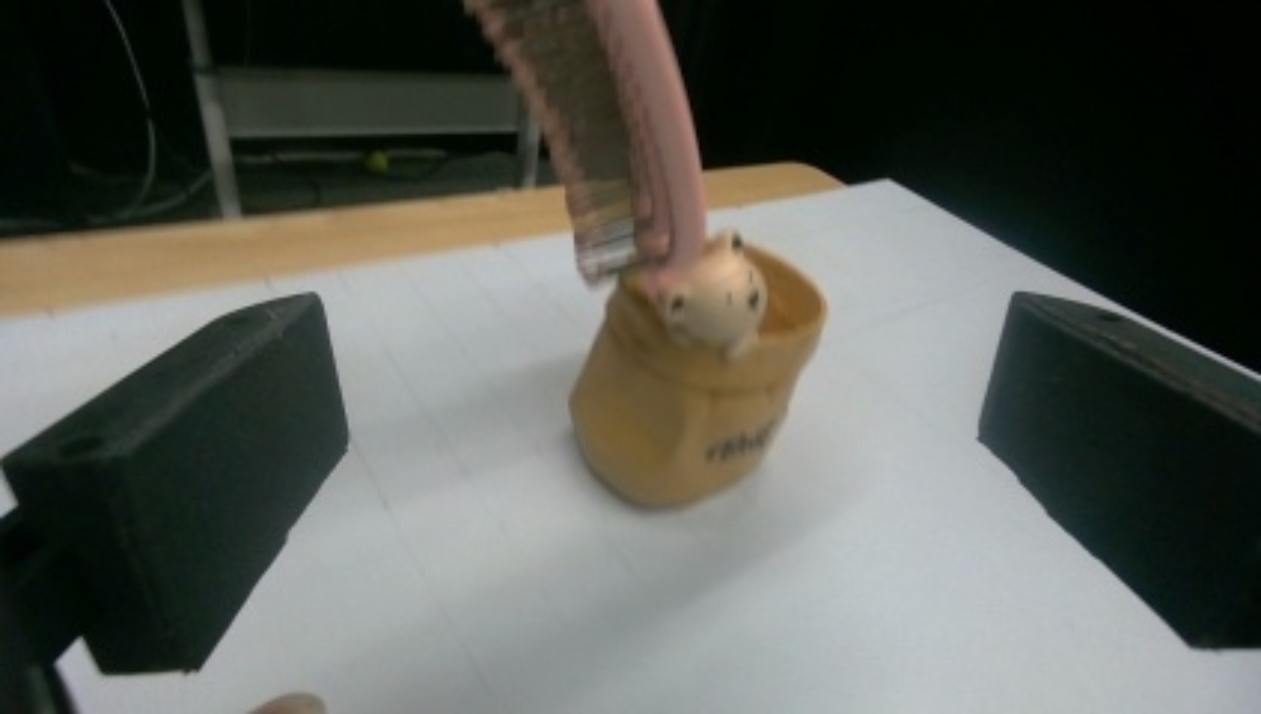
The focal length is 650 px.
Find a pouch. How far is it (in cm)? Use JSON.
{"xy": [700, 391], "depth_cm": 20.6}
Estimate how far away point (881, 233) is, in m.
0.494
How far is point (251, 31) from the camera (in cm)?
132.2
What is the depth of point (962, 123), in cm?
119.7
